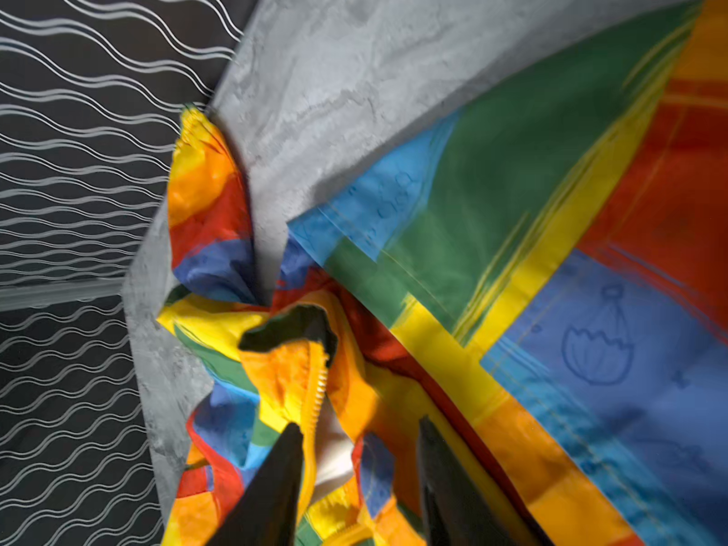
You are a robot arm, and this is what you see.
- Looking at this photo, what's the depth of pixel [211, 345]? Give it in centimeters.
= 23.2
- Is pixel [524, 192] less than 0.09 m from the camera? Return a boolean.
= false
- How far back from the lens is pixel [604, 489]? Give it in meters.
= 0.112
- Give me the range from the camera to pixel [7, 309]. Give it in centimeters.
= 64.3
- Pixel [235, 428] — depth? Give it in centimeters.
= 27.0
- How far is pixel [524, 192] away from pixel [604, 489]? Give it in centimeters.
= 10.5
